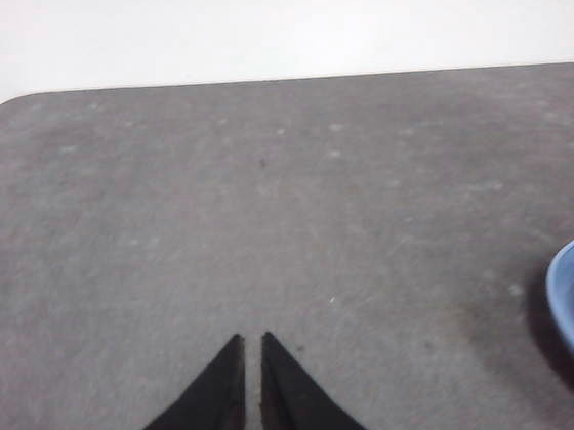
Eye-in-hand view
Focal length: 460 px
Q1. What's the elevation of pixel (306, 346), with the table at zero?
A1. 0 mm

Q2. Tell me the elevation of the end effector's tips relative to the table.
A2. 116 mm

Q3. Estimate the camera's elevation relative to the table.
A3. 211 mm

